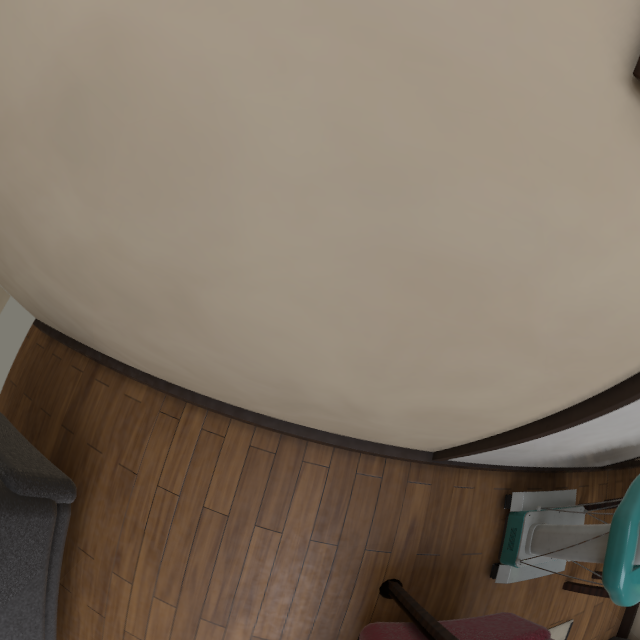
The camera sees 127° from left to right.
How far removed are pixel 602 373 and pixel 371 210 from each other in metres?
0.495

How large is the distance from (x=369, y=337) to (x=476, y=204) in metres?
0.254

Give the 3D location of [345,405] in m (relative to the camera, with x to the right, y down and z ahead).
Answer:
(0.069, 0.231, 0.756)

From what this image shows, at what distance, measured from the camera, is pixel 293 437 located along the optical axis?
1.293 meters

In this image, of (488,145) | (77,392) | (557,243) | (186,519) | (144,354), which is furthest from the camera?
(77,392)

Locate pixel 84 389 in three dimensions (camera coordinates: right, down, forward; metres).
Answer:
(-1.414, 0.417, 1.294)

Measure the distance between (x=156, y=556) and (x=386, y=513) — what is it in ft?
3.782

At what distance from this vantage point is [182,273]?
38.7 centimetres

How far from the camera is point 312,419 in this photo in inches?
40.77

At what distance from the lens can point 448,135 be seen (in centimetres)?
15.5

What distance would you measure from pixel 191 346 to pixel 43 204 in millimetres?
475

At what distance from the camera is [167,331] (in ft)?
2.047

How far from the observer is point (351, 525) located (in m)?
1.087

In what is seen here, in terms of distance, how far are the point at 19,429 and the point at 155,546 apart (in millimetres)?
1277

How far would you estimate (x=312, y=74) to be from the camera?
14.1 cm

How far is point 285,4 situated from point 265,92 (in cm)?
6.9

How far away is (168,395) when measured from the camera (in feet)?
4.410

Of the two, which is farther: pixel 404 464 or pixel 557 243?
pixel 404 464

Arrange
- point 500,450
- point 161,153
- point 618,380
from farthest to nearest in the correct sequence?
point 500,450 > point 618,380 > point 161,153

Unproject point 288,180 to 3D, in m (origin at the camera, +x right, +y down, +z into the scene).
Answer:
(-0.026, -0.117, 0.222)

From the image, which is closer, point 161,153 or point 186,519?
point 161,153

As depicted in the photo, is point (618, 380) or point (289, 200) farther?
point (618, 380)

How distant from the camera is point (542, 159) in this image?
0.139m
